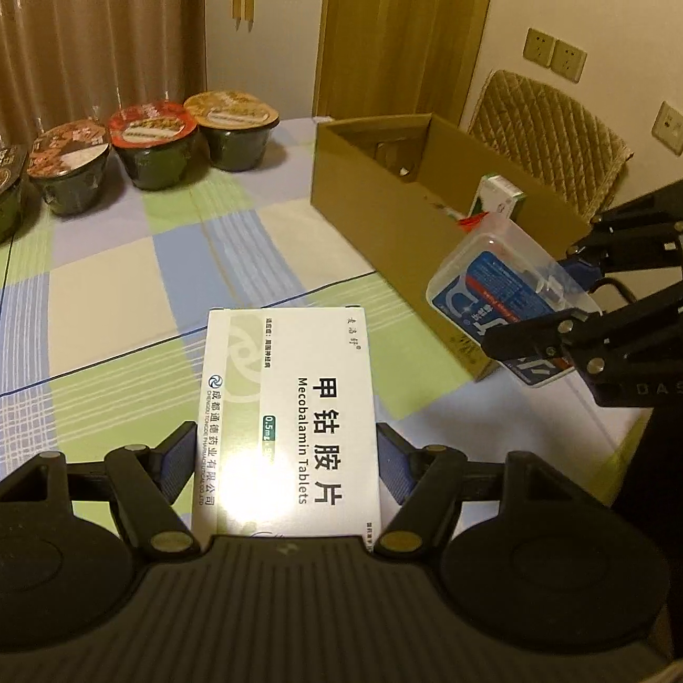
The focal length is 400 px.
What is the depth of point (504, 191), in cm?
39.5
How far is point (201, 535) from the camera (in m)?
0.127
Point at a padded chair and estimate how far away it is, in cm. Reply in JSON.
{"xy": [552, 137], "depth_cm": 66.0}
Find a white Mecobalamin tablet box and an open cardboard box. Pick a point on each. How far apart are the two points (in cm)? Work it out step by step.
White Mecobalamin tablet box: pixel (292, 415), depth ≈ 14.8 cm
Open cardboard box: pixel (379, 210), depth ≈ 40.3 cm
Difference in the image plane ≈ 19.3 cm
Depth difference = 40.3 − 14.8 = 25.5 cm
Straight-line distance = √(difference in the image plane² + depth difference²) = √(19.3² + 25.5²) = 32.0 cm
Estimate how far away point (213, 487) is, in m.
0.135
